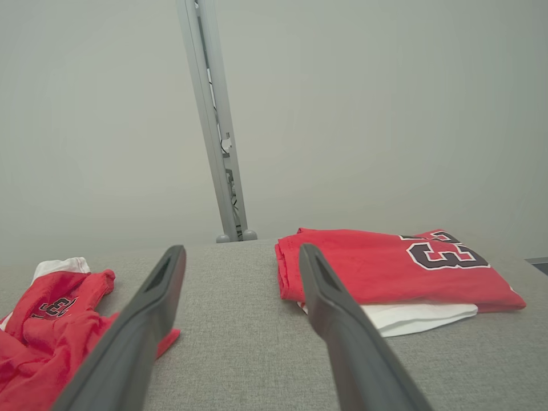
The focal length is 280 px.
**Question:** Depth of the spot at pixel column 120, row 89 minus depth of the spot at pixel column 226, row 286? Answer in a sentence.
**Answer:** Relative to the spot at pixel column 226, row 286, the spot at pixel column 120, row 89 is further back by 289mm.

**Question:** How far apart are the spot at pixel column 226, row 286 and the spot at pixel column 540, row 136 in real space, point to point? Answer in a sentence.
**Answer:** A straight line from the spot at pixel column 226, row 286 to the spot at pixel column 540, row 136 would be 811mm long.

**Question:** Which object has the greater depth, the spot at pixel column 100, row 303 or the spot at pixel column 540, row 136? Answer in a sentence.
**Answer:** Checking the spot at pixel column 100, row 303 against the spot at pixel column 540, row 136, the farther from the camera turns out to be the spot at pixel column 540, row 136.

**Question:** Judging from the image, how far is the spot at pixel column 100, row 303 from the spot at pixel column 120, row 89? Answer in a sentence.
**Answer:** From the spot at pixel column 100, row 303 to the spot at pixel column 120, row 89 it is 507mm.

**Question:** What depth would a depth sensor at the camera report for the spot at pixel column 45, row 164? Answer in a sentence.
**Answer:** The depth of the spot at pixel column 45, row 164 is 654mm.

